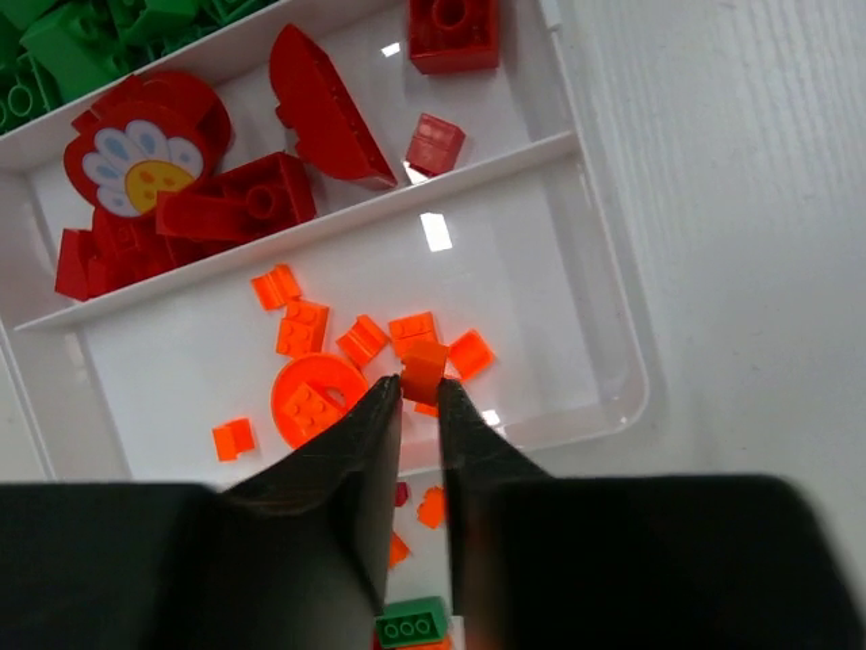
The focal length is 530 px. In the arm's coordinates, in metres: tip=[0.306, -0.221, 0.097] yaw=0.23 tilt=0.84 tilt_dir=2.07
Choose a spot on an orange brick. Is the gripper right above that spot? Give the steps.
Orange brick: pixel (366, 339)
Going straight down, the gripper lands at: (472, 357)
Offset right in the picture ≈ -0.047 m
Offset up in the picture ≈ 0.006 m
Picture right, in the arm's axes = (cos(yaw), sin(yaw)) = (cos(0.23), sin(0.23)) = (0.974, 0.228)
Picture up, in the arm's axes = (-sin(yaw), cos(yaw)) = (-0.228, 0.974)
Move = offset right * picture right + offset up * picture up = -0.047 * (0.974, 0.228) + 0.006 * (-0.228, 0.974) = (-0.047, -0.005) m
New position = tip + move = (0.306, -0.221) + (-0.047, -0.005) = (0.259, -0.226) m
Distance to move = sqrt((-0.047)^2 + (-0.005)^2) = 0.047 m
Lined up (within 0.02 m)? 0.047 >= 0.02, so no
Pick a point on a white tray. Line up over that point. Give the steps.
White tray: pixel (125, 375)
Going straight down, the gripper lands at: (472, 357)
Offset right in the picture ≈ -0.181 m
Offset up in the picture ≈ -0.015 m
Picture right, in the arm's axes = (cos(yaw), sin(yaw)) = (cos(0.23), sin(0.23)) = (0.974, 0.228)
Picture up, in the arm's axes = (-sin(yaw), cos(yaw)) = (-0.228, 0.974)
Move = offset right * picture right + offset up * picture up = -0.181 * (0.974, 0.228) + (-0.015) * (-0.228, 0.974) = (-0.173, -0.056) m
New position = tip + move = (0.306, -0.221) + (-0.173, -0.056) = (0.133, -0.277) m
Distance to move = sqrt((-0.173)^2 + (-0.056)^2) = 0.182 m
Lined up already (within 0.02 m)? 0.182 >= 0.02, so no
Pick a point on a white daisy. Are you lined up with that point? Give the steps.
White daisy: pixel (137, 163)
Going straight down, the gripper lands at: (472, 357)
Offset right in the picture ≈ -0.123 m
Offset up in the picture ≈ 0.078 m
Picture right, in the arm's axes = (cos(yaw), sin(yaw)) = (cos(0.23), sin(0.23)) = (0.974, 0.228)
Picture up, in the arm's axes = (-sin(yaw), cos(yaw)) = (-0.228, 0.974)
Move = offset right * picture right + offset up * picture up = -0.123 * (0.974, 0.228) + 0.078 * (-0.228, 0.974) = (-0.138, 0.048) m
New position = tip + move = (0.306, -0.221) + (-0.138, 0.048) = (0.168, -0.173) m
Distance to move = sqrt((-0.138)^2 + 0.048^2) = 0.146 m
Lined up (within 0.02 m)? 0.146 >= 0.02, so no
